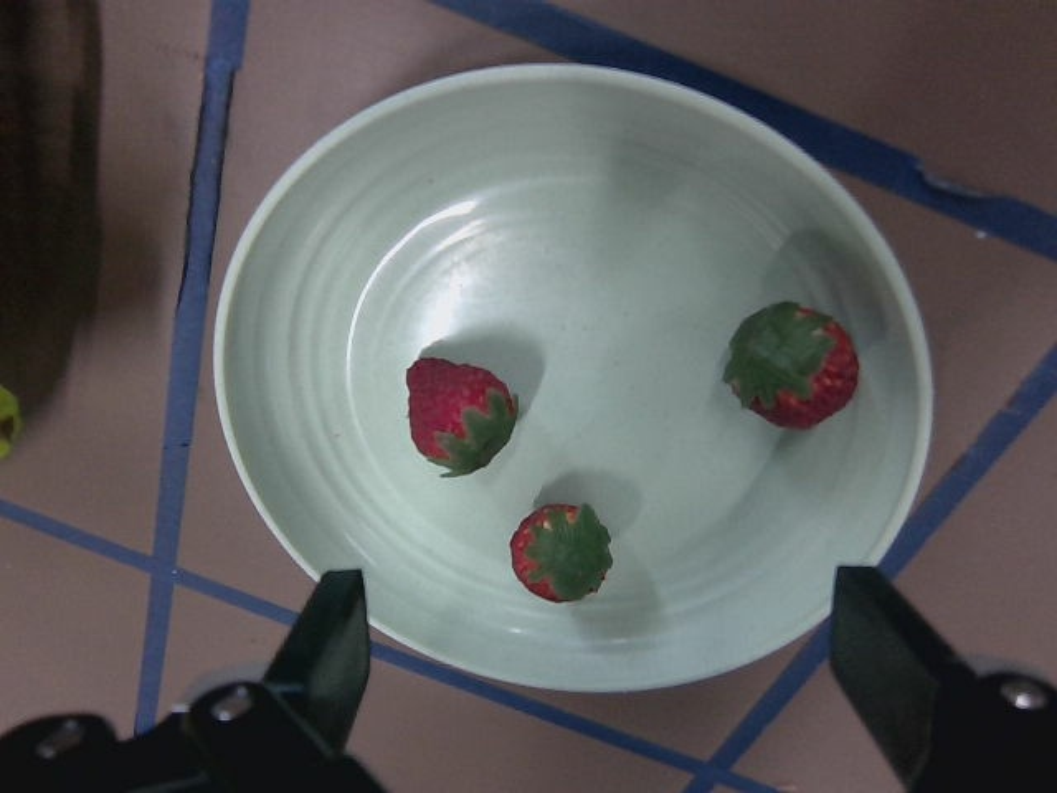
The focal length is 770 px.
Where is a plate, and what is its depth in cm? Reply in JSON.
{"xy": [570, 230], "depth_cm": 20.3}
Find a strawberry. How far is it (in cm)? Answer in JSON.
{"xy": [790, 370], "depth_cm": 18.6}
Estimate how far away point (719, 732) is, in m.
0.302
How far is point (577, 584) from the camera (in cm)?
23.0
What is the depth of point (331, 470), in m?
0.250
